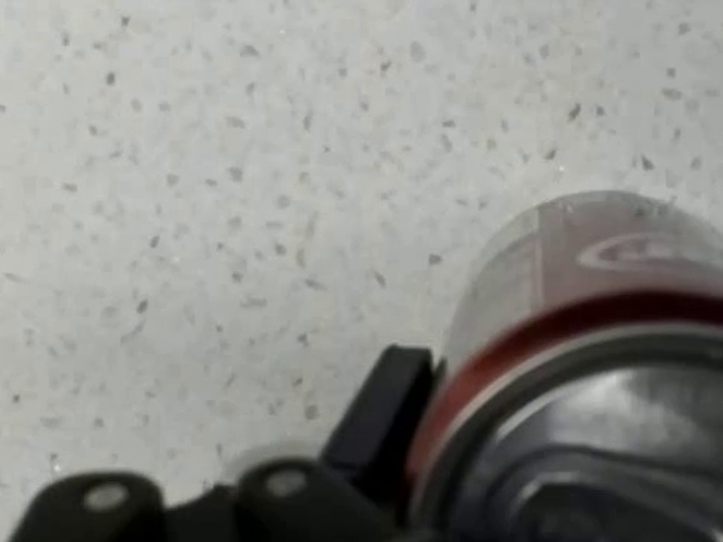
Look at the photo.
**Question:** Distance, the point at (233,520) to the point at (612,153)?
a) 23 cm
b) 11 cm
c) 46 cm
**Answer:** b

**Question:** How far away from the viewer does the point at (381,524) sit?
a) 11 cm
b) 7 cm
c) 19 cm
d) 4 cm
**Answer:** a

**Question:** Estimate the camera's range to the point at (97,199).
a) 46 cm
b) 22 cm
**Answer:** b

**Question:** In this picture, how far from the camera is the point at (150,40)?
a) 44 cm
b) 21 cm
**Answer:** b

**Question:** How far away does the point at (24,369) sit from the point where this was shot?
a) 23 cm
b) 43 cm
c) 12 cm
d) 7 cm
**Answer:** a

**Question:** Let me check the distance from the point at (381,524) to the point at (385,256).
a) 10 cm
b) 26 cm
c) 16 cm
**Answer:** a

**Question:** Checking: how far is the point at (233,520) from my camera right now?
a) 12 cm
b) 4 cm
c) 7 cm
**Answer:** a

